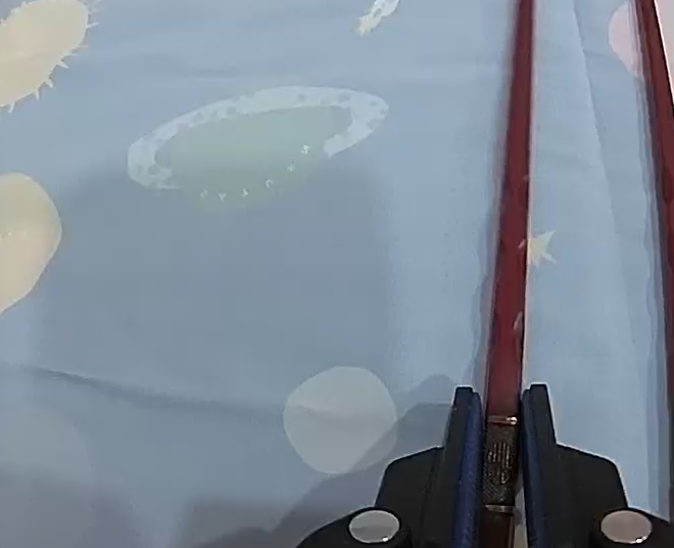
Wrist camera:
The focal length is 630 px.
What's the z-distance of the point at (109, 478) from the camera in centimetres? roughly 14 centimetres
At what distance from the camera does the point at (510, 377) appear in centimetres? roughly 13 centimetres
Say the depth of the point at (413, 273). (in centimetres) roughly 14 centimetres
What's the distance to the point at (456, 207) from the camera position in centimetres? roughly 15 centimetres
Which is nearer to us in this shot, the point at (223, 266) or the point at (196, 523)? the point at (196, 523)
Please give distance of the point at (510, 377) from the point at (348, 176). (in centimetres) roughly 7 centimetres
